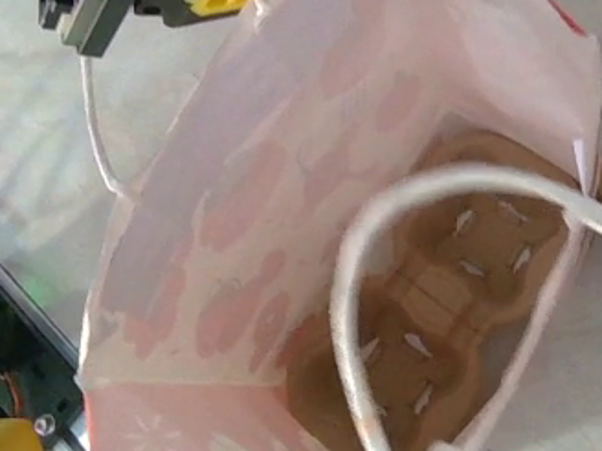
> Need depth of the brown cup carrier @ column 445, row 292 from the camera.
a. 43.5 centimeters b. 88.0 centimeters
a.
> how far away is the bag @ column 270, row 200 from the camera in this shot
a. 17.5 centimeters b. 33.3 centimeters
b.
> Find the depth of the point at column 278, row 55.
a. 9.4 centimeters b. 27.7 centimeters c. 5.5 centimeters d. 16.2 centimeters
b.
